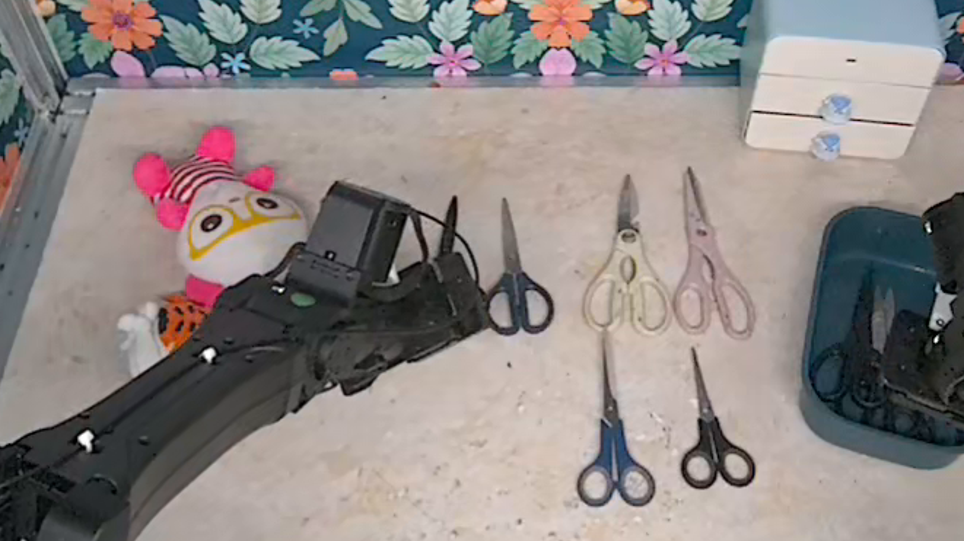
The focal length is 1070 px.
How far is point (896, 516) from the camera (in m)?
0.92
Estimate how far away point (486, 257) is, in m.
1.08
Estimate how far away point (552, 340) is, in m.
1.02
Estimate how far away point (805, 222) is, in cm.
110.3
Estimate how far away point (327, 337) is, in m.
0.66
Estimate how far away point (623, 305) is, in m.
1.04
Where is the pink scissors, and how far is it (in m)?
(709, 293), 1.052 m
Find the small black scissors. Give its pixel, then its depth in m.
(712, 457), 0.938 m
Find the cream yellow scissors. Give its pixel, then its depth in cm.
(627, 287), 104.1 cm
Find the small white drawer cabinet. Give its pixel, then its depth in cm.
(837, 53), 106.0 cm
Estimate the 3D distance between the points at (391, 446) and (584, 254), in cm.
27.6
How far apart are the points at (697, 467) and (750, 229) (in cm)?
27.4
